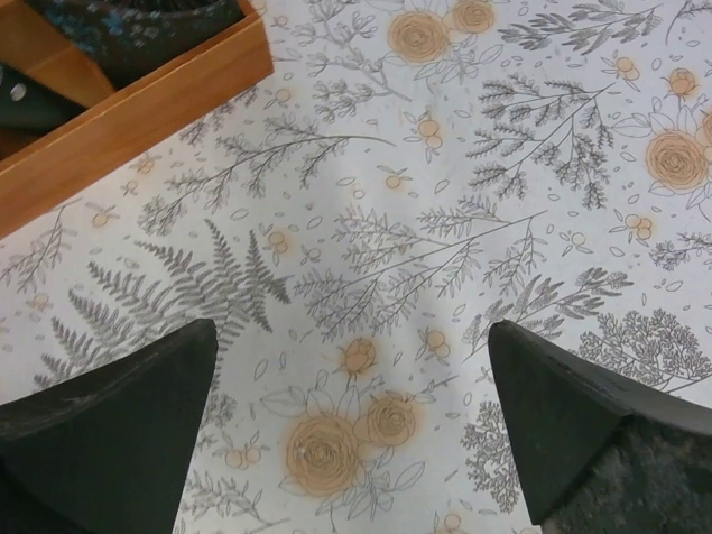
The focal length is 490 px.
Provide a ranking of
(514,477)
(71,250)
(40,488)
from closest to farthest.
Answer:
(40,488), (514,477), (71,250)

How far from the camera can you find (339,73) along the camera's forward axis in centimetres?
31.1

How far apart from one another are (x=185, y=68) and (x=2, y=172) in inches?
4.16

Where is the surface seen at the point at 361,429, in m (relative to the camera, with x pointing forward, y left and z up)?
(0.266, -0.003, -0.089)

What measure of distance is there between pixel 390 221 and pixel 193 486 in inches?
7.25

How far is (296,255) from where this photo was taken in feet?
0.937

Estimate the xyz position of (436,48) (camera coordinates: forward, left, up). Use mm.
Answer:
(317, -52, 142)

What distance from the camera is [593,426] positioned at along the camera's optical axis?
0.085 metres

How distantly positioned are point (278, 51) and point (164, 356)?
0.259m

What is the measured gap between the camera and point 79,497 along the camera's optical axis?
77mm

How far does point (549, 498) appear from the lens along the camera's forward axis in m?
0.105

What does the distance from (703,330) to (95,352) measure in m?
0.351

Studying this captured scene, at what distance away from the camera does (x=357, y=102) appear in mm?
307

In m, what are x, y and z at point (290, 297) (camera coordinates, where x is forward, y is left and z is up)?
(0.280, 0.038, -0.018)

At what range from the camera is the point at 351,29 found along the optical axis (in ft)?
1.044

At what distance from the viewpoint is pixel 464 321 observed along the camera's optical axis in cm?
28.0

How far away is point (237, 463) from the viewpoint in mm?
260

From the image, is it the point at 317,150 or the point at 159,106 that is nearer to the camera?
the point at 159,106

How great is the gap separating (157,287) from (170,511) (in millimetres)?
185

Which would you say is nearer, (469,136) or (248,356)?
(248,356)

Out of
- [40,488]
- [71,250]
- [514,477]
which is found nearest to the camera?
[40,488]

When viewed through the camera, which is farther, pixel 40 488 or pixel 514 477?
pixel 514 477

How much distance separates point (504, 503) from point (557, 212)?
0.170m
